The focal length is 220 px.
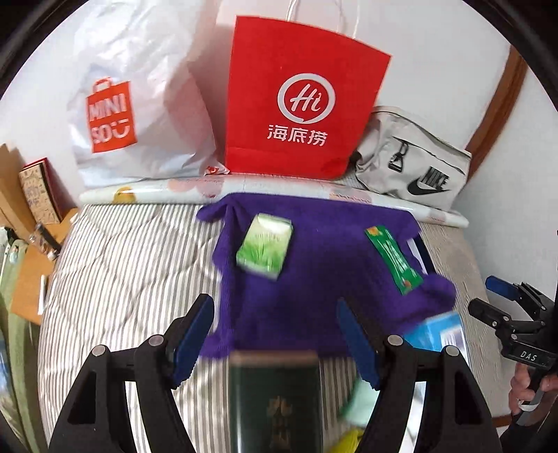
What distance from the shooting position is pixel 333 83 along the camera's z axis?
0.24 m

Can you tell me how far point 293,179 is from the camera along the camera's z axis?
336 millimetres

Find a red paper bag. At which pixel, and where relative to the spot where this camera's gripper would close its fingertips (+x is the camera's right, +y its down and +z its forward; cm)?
(300,97), offset (3.6, -24.3, 12.5)

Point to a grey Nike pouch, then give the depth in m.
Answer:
[415,164], 0.337 m

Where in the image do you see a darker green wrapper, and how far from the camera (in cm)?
[393, 259], 31.0 cm

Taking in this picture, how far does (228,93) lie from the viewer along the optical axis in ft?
0.80

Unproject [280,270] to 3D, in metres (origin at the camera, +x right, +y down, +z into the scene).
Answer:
(0.006, 0.033, 0.250)

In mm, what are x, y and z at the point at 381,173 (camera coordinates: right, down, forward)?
(204, -132, 364)

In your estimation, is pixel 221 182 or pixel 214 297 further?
pixel 221 182

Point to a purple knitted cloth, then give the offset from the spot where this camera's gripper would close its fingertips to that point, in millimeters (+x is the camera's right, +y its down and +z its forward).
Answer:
(314, 279), offset (51, 14, 143)

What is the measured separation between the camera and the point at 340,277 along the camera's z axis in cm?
28.3

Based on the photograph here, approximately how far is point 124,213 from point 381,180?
463 millimetres

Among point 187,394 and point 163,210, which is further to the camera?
point 163,210

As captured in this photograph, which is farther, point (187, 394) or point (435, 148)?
point (435, 148)

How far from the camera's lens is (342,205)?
0.32 meters

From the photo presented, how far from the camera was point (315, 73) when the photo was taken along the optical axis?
22.4cm

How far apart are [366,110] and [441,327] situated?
0.34 m

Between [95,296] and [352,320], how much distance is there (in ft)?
0.97

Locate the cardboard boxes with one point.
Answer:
[25, 210]

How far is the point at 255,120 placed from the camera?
286 mm

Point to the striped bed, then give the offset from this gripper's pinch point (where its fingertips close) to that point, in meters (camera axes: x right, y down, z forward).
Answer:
(133, 265), offset (-0.189, -0.004, 0.108)

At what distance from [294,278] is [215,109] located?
0.29 m

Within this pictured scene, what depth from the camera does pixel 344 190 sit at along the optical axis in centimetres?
34.0
